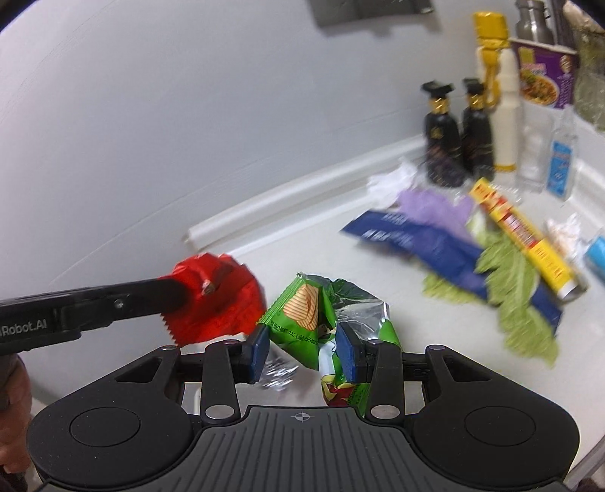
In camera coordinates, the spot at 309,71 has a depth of 12 in.
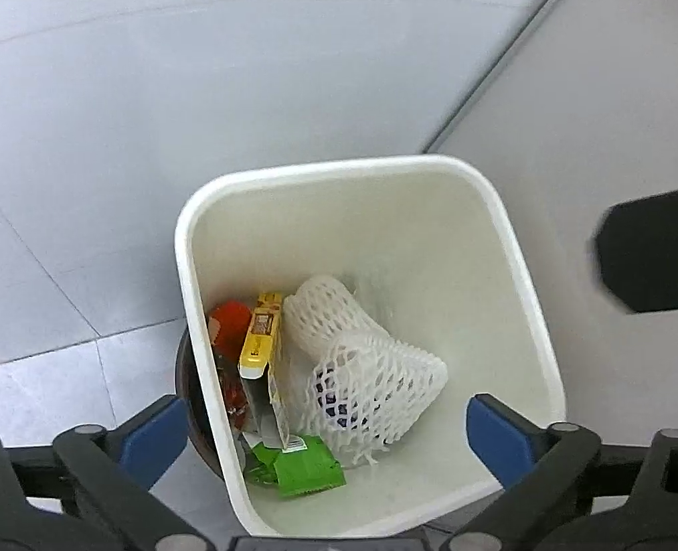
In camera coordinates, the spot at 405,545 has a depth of 2 in.
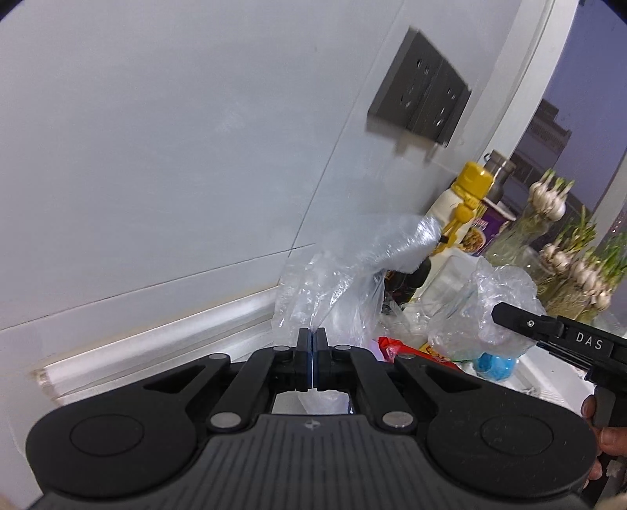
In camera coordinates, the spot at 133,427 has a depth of 2 in.
